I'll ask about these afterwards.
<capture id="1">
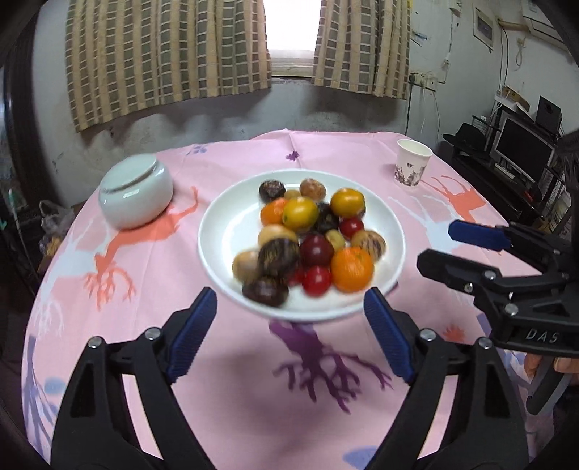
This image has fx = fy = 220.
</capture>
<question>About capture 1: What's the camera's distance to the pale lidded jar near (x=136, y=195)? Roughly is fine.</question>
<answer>0.27 m</answer>
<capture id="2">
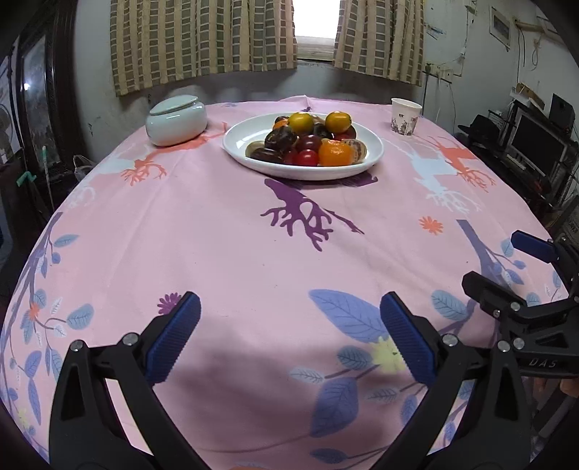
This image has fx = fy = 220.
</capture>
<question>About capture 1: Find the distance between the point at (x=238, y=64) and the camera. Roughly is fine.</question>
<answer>0.63 m</answer>
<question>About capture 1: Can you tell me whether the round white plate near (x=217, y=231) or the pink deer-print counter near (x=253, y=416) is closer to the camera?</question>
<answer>The pink deer-print counter</answer>
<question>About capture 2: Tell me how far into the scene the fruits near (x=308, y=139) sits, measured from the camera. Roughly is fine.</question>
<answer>0.29 m</answer>
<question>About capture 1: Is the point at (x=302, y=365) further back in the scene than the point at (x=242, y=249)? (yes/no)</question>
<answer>No</answer>
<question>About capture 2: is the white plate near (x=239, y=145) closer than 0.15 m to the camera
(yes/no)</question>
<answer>No</answer>
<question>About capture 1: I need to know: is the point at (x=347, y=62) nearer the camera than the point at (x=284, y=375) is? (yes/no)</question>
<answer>No</answer>
